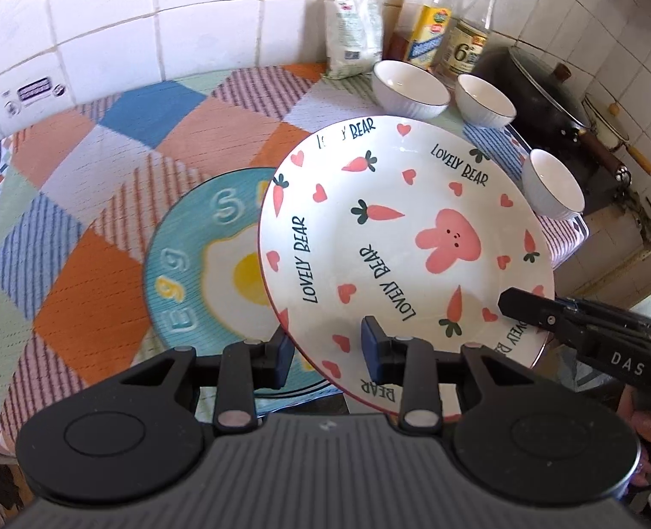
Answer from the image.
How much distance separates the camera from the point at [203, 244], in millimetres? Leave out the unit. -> 267
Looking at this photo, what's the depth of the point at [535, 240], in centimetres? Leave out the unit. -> 19.3
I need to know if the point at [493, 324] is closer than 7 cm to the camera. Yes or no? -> no
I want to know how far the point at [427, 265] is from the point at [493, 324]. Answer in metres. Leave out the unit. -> 0.059
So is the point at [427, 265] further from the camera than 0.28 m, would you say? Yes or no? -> no
